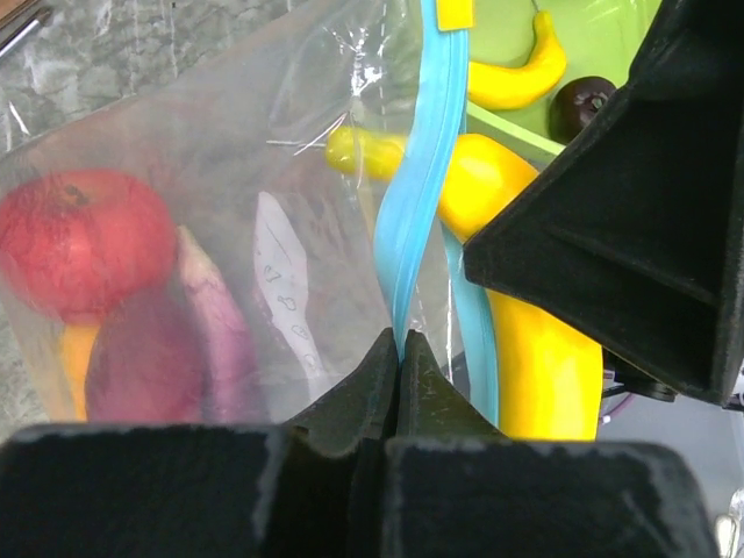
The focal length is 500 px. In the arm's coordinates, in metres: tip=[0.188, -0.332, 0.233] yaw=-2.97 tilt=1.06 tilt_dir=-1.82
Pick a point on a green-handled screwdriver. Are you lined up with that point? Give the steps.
Green-handled screwdriver: pixel (2, 51)
Spot straight below the gripper: (218, 316)
Gap right in the picture ~ -0.114 m
Gap up in the picture ~ 0.139 m
Picture right, in the arm's axes = (cos(yaw), sin(yaw)) = (cos(-2.97), sin(-2.97)) = (-0.985, -0.171)
Picture up, in the arm's axes = (-sin(yaw), cos(yaw)) = (0.171, -0.985)
Move = gap right * picture right + gap up * picture up = -0.114 * (-0.985, -0.171) + 0.139 * (0.171, -0.985) = (0.136, -0.117) m
Goal = tip + move = (0.188, -0.332) + (0.136, -0.117) = (0.324, -0.449) m
Length of the move = sqrt(0.136**2 + (-0.117)**2) = 0.179 m
Lined up (within 0.02 m)? 0.179 >= 0.02, so no
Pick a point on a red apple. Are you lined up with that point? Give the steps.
Red apple: pixel (81, 226)
Spot straight below the gripper: (218, 316)
Gap right in the picture ~ -0.078 m
Gap up in the picture ~ 0.050 m
Picture right, in the arm's axes = (cos(yaw), sin(yaw)) = (cos(-2.97), sin(-2.97)) = (-0.985, -0.171)
Picture up, in the arm's axes = (-sin(yaw), cos(yaw)) = (0.171, -0.985)
Move = gap right * picture right + gap up * picture up = -0.078 * (-0.985, -0.171) + 0.050 * (0.171, -0.985) = (0.085, -0.036) m
Goal = tip + move = (0.188, -0.332) + (0.085, -0.036) = (0.273, -0.368) m
Length of the move = sqrt(0.085**2 + (-0.036)**2) = 0.092 m
Lined up (within 0.02 m)? 0.092 >= 0.02, so no
